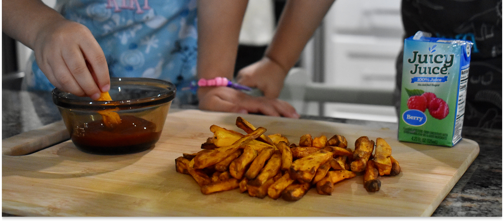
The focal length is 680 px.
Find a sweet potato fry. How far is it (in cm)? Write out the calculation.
Location: (223, 151)
Opposite edges: (194, 165), (265, 129)
Size in pixels = √((265 - 194)² + (165 - 129)²) = 80 px
Actual size ≈ 7.4 cm
Distance from the camera = focal length · actual size / size in pixels = 680 · 7.4 / 80 = 62.9 cm
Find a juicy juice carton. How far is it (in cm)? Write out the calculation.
Location: (434, 89)
Opposite edges: (428, 144), (438, 38)
Size in pixels = √((438 - 428)² + (144 - 38)²) = 106 px
Actual size ≈ 10.9 cm
Distance from the camera = focal length · actual size / size in pixels = 680 · 10.9 / 106 = 69.9 cm
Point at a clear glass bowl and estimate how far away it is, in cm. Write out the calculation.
Location: (130, 109)
Opposite edges: (66, 127), (170, 104)
Size in pixels = √((170 - 66)² + (127 - 104)²) = 107 px
Actual size ≈ 10.8 cm
Distance from the camera = focal length · actual size / size in pixels = 680 · 10.8 / 107 = 68.6 cm
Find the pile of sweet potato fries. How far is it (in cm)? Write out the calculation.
Location: (284, 163)
Opposite edges: (175, 162), (398, 165)
Size in pixels = √((398 - 175)² + (165 - 162)²) = 223 px
Actual size ≈ 20.6 cm
Distance from the camera = focal length · actual size / size in pixels = 680 · 20.6 / 223 = 62.8 cm
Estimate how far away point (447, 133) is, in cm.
70.5
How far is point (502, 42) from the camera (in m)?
0.847
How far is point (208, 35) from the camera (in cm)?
93.0
